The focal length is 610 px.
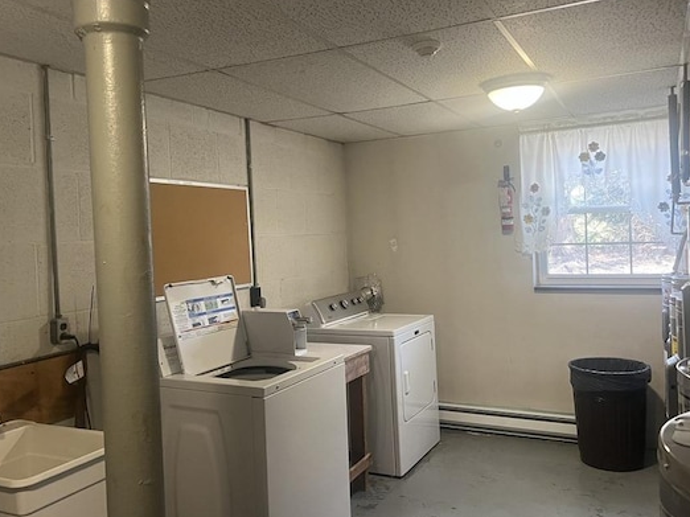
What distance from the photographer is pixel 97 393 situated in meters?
2.65

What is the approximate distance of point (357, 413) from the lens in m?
3.78

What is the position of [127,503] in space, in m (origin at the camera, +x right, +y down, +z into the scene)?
(-0.41, 0.46, 1.14)

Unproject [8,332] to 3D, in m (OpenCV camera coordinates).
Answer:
(-1.31, 0.29, 2.35)

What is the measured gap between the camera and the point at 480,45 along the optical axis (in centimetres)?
243

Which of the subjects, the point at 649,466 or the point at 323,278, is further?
the point at 323,278

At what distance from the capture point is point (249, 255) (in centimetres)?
371

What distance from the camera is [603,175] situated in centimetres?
417

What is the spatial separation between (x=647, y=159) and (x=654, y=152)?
0.20 ft

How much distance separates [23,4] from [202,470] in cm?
190

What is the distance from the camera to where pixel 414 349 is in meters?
4.06

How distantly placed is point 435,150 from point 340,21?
2.67m

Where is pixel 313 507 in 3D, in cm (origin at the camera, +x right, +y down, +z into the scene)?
(-14, 111, 275)

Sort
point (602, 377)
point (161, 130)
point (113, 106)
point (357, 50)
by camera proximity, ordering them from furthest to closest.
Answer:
point (602, 377) > point (161, 130) > point (357, 50) > point (113, 106)

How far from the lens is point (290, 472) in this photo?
260 cm

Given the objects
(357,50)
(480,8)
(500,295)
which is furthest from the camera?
(500,295)

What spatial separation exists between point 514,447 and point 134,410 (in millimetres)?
3646

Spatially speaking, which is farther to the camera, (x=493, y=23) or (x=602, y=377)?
(x=602, y=377)

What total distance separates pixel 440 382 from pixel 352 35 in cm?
318

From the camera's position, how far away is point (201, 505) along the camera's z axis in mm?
2626

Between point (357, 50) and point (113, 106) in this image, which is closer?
point (113, 106)

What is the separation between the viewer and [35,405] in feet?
7.94

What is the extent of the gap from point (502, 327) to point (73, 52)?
341cm
